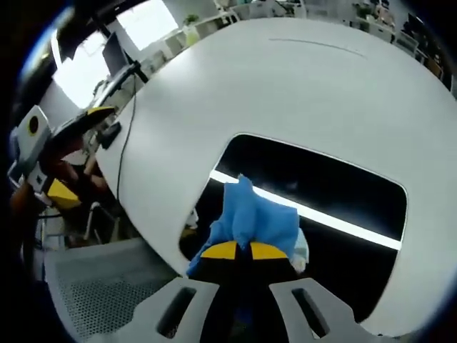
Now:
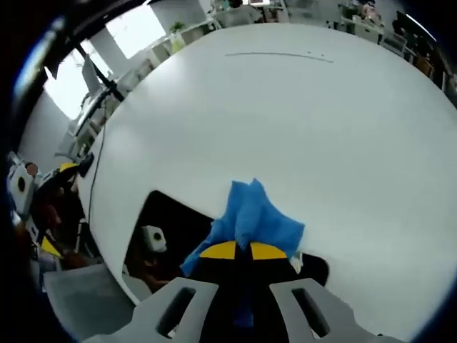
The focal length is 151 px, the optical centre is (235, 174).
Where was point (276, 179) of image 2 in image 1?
[357, 128]
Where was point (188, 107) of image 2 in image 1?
[255, 72]
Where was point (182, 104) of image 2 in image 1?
[245, 70]
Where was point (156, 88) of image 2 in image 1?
[200, 61]
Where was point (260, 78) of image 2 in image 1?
[315, 59]
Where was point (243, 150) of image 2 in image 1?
[326, 106]
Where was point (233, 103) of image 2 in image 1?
[302, 74]
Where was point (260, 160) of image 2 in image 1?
[341, 114]
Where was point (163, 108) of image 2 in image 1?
[220, 73]
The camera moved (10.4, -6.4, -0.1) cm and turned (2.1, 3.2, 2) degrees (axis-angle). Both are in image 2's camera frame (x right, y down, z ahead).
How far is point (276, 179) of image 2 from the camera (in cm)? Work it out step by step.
Match in image 1: (357, 128)
Lens distortion: too large to triangulate
Depth by eye ~ 15.1 cm
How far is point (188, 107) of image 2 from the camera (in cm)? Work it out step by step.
Match in image 1: (255, 72)
Lens distortion: too large to triangulate
Depth by eye ~ 25.0 cm
